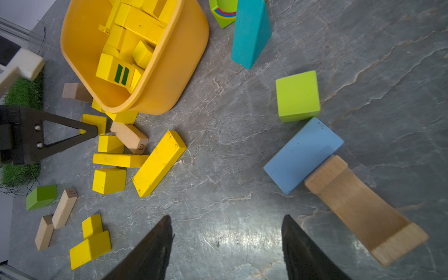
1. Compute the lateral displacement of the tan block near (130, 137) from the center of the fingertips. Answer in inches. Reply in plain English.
The off-center distance of the tan block near (130, 137) from the gripper centerline is 5.6 inches to the left.
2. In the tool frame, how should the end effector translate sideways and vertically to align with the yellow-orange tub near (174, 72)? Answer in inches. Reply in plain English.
The alignment correction needed for the yellow-orange tub near (174, 72) in the gripper's own frame is 2.3 inches to the left and 2.7 inches up.
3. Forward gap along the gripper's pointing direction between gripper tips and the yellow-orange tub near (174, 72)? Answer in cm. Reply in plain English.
Only counting the approach direction, the yellow-orange tub near (174, 72) is forward of the fingertip plane by 12.3 centimetres.
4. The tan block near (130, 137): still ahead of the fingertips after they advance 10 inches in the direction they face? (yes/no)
no
